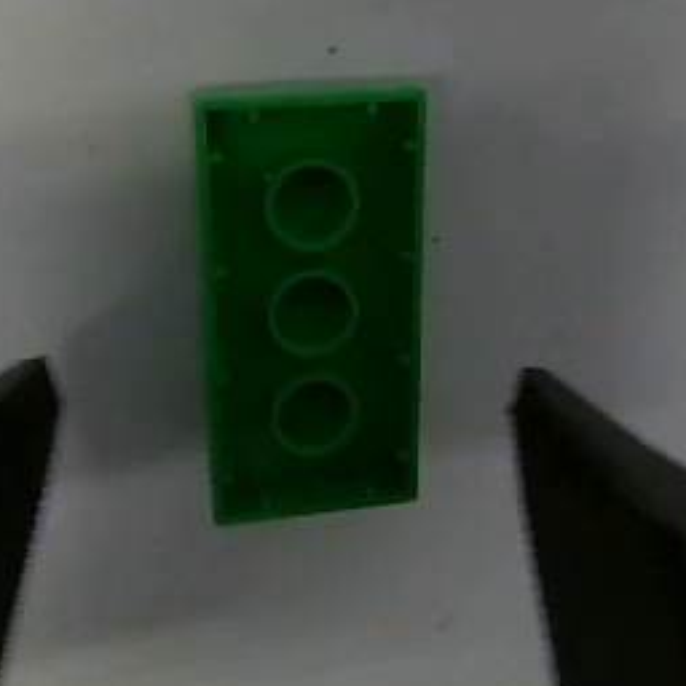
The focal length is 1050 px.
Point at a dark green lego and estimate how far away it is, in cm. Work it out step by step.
Pixel: (309, 170)
Edge pixels: (308, 86), (328, 511)
Span in the image = sqrt((328 - 308)^2 + (511 - 86)^2) = 425 px
True span ≈ 6.3 cm
Depth = focal length * true span / span in the image = 1050 * 6.3 / 425 = 15.6 cm
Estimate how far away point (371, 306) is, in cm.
15.3
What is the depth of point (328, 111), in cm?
14.4
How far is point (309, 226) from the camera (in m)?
0.147
